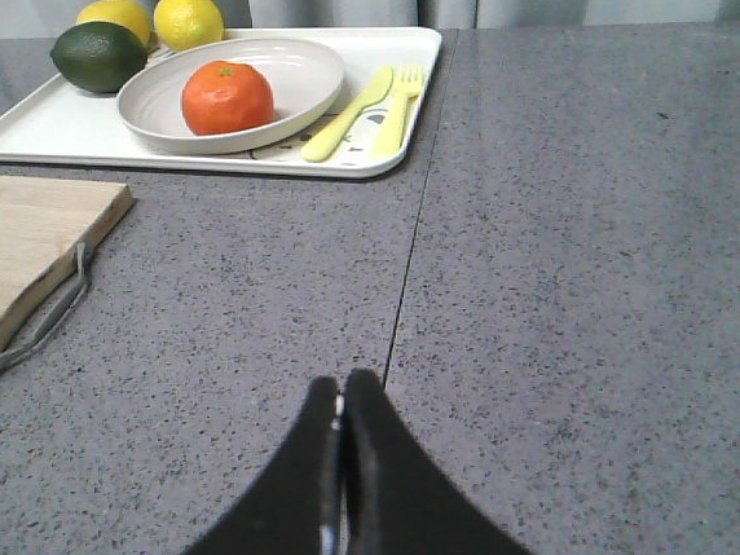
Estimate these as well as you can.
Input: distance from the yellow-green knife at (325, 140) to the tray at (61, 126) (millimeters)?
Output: 256
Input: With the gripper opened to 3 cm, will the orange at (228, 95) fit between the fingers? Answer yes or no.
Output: no
